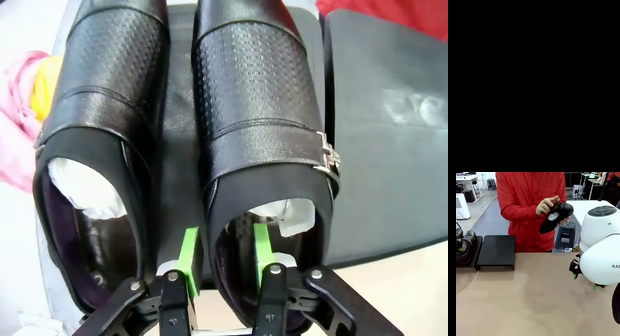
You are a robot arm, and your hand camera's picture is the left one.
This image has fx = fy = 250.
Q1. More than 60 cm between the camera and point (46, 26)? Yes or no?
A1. Yes

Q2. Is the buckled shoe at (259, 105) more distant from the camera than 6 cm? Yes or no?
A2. Yes

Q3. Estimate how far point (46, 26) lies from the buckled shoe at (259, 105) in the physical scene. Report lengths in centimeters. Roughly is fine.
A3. 195 cm

